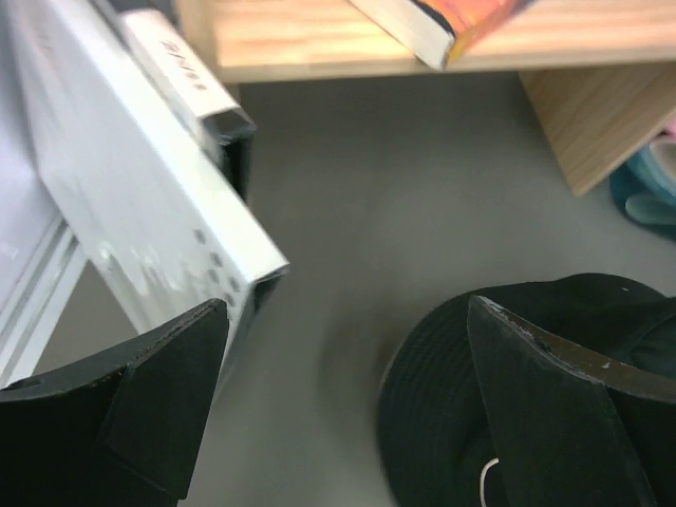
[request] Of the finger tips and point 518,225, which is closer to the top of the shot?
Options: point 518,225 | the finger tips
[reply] point 518,225
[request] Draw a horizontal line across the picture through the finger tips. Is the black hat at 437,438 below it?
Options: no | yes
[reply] yes
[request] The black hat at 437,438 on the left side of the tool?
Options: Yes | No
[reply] No
